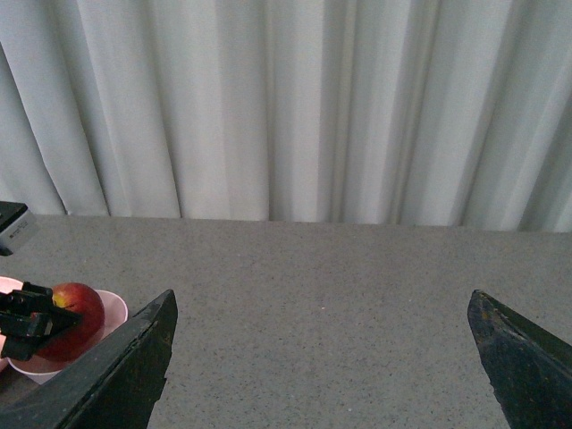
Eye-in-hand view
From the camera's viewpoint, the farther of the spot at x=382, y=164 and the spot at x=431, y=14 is the spot at x=382, y=164.
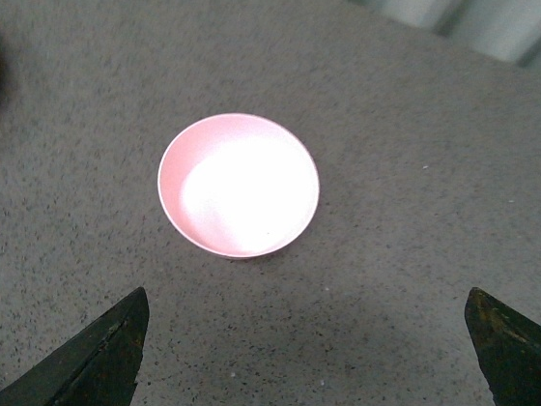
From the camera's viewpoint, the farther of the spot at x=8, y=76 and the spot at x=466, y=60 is the spot at x=466, y=60.
